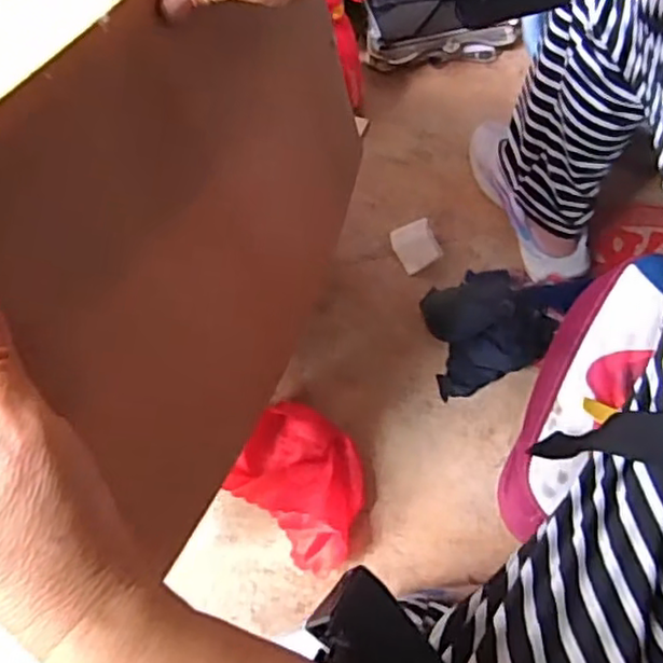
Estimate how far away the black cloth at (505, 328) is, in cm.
83.7
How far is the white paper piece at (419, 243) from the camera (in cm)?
88.6
